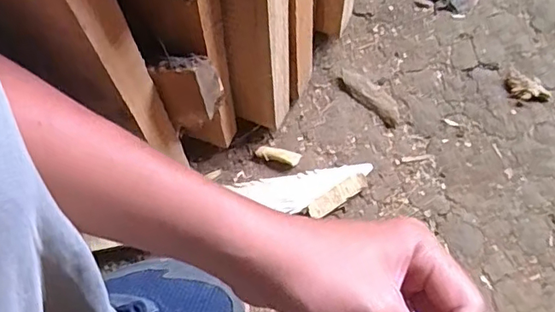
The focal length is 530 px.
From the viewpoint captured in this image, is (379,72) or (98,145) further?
(379,72)

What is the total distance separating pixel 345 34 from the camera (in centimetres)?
59.9

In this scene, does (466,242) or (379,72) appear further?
(379,72)

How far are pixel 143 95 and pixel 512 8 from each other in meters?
0.434

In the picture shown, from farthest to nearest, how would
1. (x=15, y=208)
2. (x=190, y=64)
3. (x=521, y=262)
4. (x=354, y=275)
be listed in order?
(x=521, y=262), (x=190, y=64), (x=354, y=275), (x=15, y=208)

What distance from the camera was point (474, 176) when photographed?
0.540 m

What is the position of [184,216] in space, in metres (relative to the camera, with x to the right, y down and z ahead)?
(-0.045, 0.029, 0.252)

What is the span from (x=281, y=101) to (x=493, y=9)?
0.274 m

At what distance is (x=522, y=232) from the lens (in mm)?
516

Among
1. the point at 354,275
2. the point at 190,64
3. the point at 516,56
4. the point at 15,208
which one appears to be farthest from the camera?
the point at 516,56

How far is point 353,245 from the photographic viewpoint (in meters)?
0.250

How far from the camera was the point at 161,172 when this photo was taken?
0.840 ft

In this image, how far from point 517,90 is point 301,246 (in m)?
0.405

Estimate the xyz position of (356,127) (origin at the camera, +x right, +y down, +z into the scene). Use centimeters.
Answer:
(8.4, -3.0, 55.9)

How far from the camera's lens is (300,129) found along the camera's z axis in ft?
1.852

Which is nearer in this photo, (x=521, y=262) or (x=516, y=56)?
(x=521, y=262)

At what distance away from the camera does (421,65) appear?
579mm

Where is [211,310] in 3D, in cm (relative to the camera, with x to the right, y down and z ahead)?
(-5.9, 13.7, 46.6)

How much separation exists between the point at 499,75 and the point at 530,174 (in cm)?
11.0

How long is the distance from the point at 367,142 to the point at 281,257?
12.85 inches

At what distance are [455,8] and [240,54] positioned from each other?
0.283 meters

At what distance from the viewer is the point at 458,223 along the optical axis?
1.713 ft

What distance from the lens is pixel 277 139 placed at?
56.5 cm
